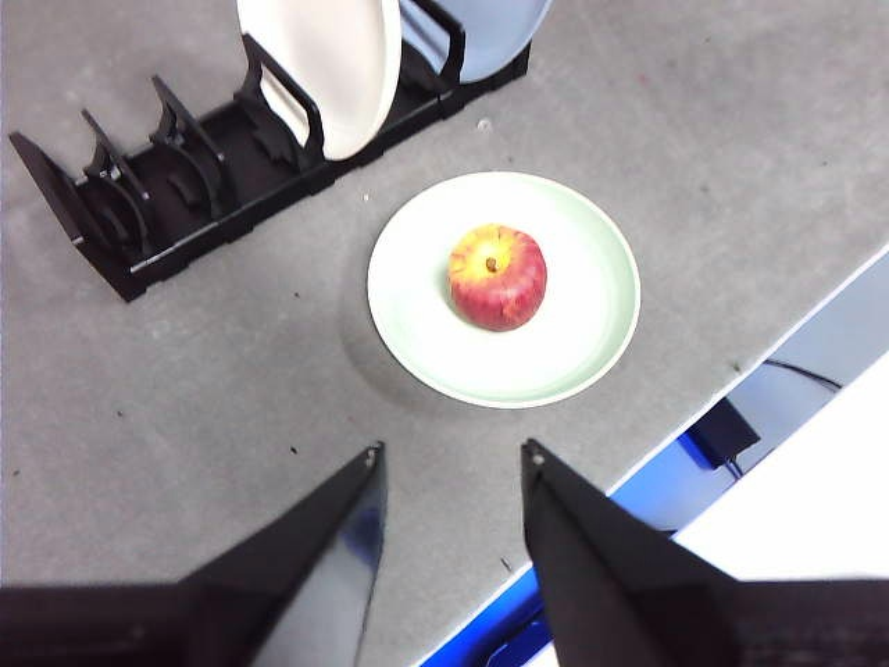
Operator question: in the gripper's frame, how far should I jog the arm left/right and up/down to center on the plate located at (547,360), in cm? 6.6 centimeters to the right; 10.6 centimeters down
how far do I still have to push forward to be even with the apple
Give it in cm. 30.7 centimeters
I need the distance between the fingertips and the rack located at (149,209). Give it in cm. 39.8 centimeters
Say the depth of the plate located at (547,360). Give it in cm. 45.6 centimeters
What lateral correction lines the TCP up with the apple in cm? 2.6 centimeters to the right
